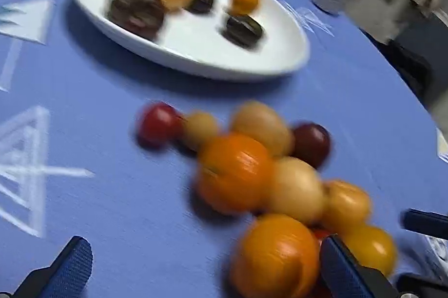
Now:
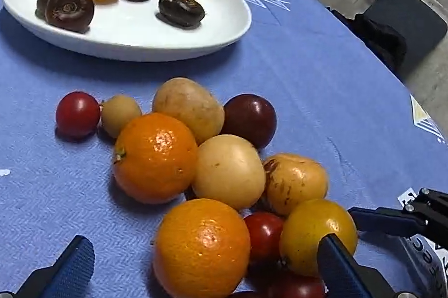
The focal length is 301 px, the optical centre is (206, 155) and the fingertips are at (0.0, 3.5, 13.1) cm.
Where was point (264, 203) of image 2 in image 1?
[321, 222]
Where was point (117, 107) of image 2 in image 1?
[200, 124]
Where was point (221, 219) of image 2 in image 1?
[298, 234]
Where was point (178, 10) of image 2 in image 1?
[242, 30]
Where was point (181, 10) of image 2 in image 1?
[244, 30]
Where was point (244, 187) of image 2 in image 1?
[310, 207]
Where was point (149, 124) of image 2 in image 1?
[239, 145]
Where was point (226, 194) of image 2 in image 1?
[295, 212]
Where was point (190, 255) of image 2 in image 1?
[276, 264]
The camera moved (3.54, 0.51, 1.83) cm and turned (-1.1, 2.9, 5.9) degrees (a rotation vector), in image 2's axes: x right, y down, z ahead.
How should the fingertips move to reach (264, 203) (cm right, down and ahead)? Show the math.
Same point in image 1: (321, 222)
Lens distortion: too large to triangulate
Depth by eye ≈ 17.9 cm
Right of the camera = (x − centre x) × depth / focal length = (264 − 206) × 17.9 / 301 = 3.4 cm
Down from the camera = (y − centre y) × depth / focal length = (203 − 155) × 17.9 / 301 = 2.9 cm
Offset = (right, down, depth) − fingertips = (3.4, 2.9, 17.9) − (0.0, 3.5, 13.1) = (3.4, -0.6, 4.8) cm
Would the fingertips close on that exact spot? no
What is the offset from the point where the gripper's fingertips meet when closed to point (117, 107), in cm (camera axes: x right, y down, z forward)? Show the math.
Same point in image 1: (200, 124)
Lens distortion: small
Corrected for the turn = (200, 124) rotated by (1.1, -2.9, -5.9) degrees = (181, 120)
Shift in x = 181 − 117 = 64 px
Pixels from centre = 181 − 206 = -25 px
Depth = (focal length × move right − pixels from centre × move ahead) / shift = (301 × 3.54 − (-25) × 1.83) / 64 = (1065.54 − (-45.75)) / 64 = 1111.29 / 64 = 17.4 cm
Right of the camera ≈ -5.4 cm
Down from the camera ≈ -2.9 cm
Offset = (right, down, depth) − fingertips = (-5.4, -2.9, 17.4) − (0.0, 3.5, 13.1) = (-5.4, -6.4, 4.3) cm
Would the fingertips close on that exact spot? no
